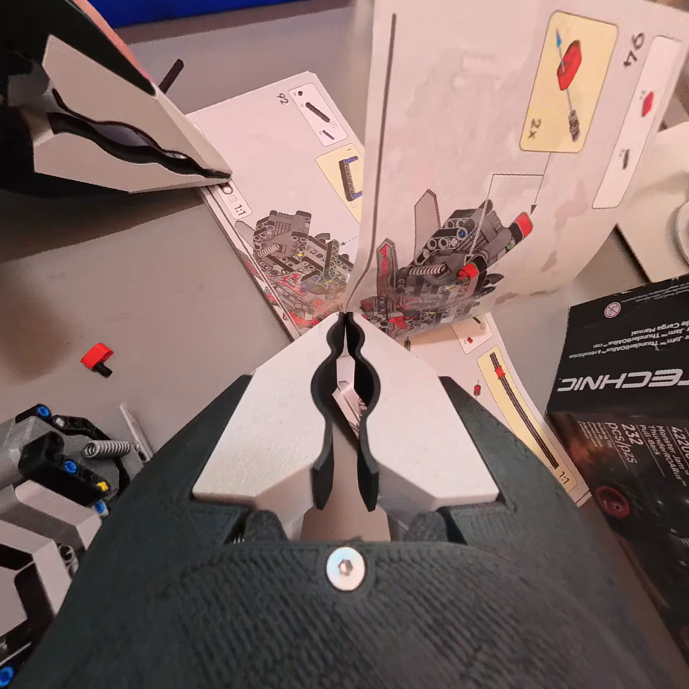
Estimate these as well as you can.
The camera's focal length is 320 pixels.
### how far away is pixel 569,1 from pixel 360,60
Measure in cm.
21.8 centimeters

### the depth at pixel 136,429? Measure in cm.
18.7 centimeters

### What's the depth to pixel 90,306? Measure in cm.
20.2 centimeters

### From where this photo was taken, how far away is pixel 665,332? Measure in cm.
18.1 centimeters

